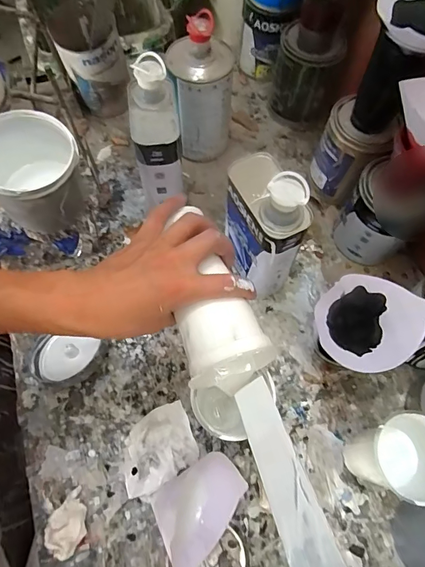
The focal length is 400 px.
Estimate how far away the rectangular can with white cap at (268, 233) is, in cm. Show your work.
Edges: (267, 153), (259, 297)
True size ≈ 18.6 cm
Size in pixels = √((267 - 259)² + (297 - 153)²) = 144 px
Distance = focal length · true size / size in pixels = 400 · 18.6 / 144 = 51.7 cm
